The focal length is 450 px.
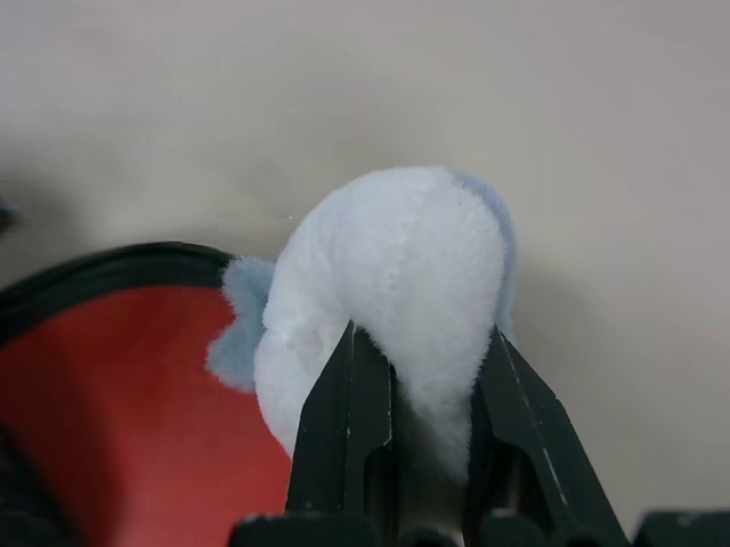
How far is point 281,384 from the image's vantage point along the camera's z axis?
0.093 m

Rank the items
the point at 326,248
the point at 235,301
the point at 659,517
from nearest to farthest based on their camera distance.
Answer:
the point at 659,517
the point at 326,248
the point at 235,301

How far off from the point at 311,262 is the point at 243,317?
0.116 feet

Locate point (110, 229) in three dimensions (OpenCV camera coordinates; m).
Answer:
(-0.101, -0.018, 0.181)

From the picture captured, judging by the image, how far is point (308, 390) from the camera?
86 millimetres

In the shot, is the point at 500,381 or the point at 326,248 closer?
the point at 500,381

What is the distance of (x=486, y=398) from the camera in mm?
62

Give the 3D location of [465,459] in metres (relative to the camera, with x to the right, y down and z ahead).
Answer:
(0.016, 0.028, 0.066)

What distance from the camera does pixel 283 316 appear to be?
0.325ft

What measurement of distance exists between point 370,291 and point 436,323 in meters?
0.011

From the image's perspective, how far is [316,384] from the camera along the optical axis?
6.6 centimetres

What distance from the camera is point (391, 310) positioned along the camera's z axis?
6.7 cm

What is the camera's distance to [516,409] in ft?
0.203

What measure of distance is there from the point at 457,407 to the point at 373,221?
3.1 cm

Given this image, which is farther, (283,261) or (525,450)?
(283,261)

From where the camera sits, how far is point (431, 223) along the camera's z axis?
6.6 cm

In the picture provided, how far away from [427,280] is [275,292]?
5.0 cm

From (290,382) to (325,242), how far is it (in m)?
0.029

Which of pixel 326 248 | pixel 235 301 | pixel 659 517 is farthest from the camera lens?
pixel 235 301

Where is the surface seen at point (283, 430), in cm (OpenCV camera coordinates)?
(-1.5, 3.2, 9.0)

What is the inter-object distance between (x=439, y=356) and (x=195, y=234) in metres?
0.142

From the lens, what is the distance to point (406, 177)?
0.246 ft
